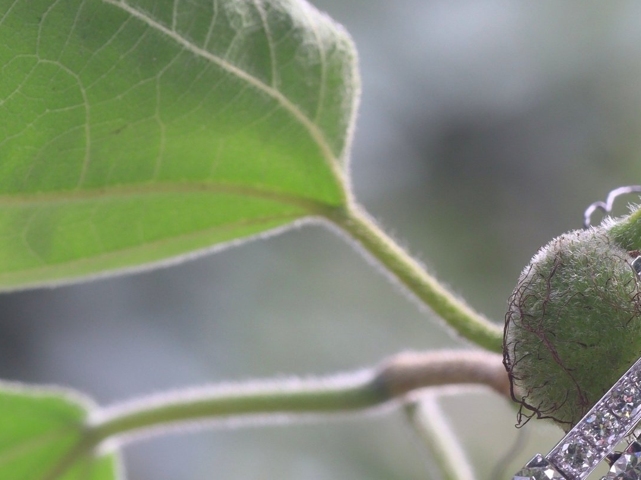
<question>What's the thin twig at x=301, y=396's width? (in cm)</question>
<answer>0.3cm.</answer>
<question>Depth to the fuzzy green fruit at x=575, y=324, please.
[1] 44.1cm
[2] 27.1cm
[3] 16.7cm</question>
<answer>3</answer>
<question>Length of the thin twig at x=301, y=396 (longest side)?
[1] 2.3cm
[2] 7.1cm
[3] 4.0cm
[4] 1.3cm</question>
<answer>3</answer>
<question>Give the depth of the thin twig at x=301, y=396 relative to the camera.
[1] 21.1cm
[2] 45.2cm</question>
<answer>1</answer>
